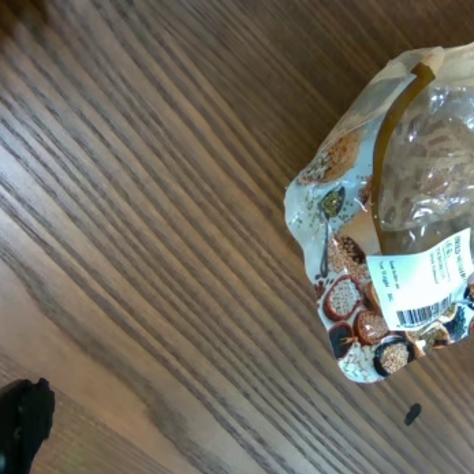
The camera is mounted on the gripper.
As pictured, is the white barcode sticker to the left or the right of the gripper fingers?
right
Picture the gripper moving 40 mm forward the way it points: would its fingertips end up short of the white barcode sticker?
yes
